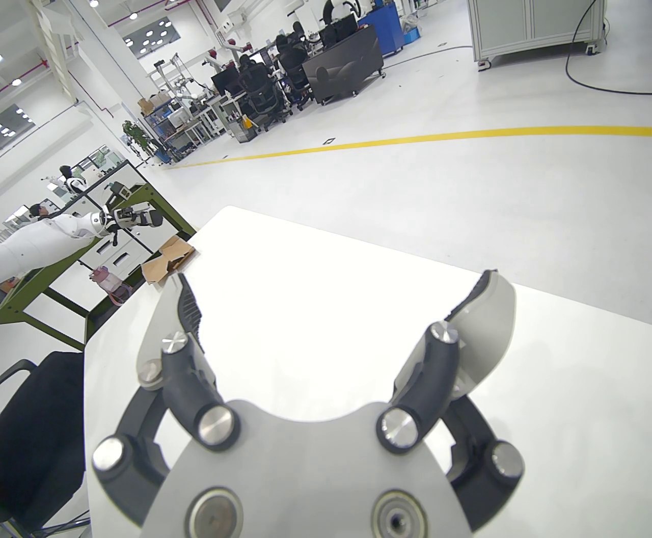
Could you estimate how far the spot at x=165, y=471 is from the camera, in meters? Return JSON. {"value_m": 0.06}
What depth does the camera see the spot at x=480, y=75 at, in meters? Return JSON. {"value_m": 2.15}
How much further away from here is the spot at x=91, y=115 than the spot at x=533, y=485, in meters? Return JSON. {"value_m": 5.30}
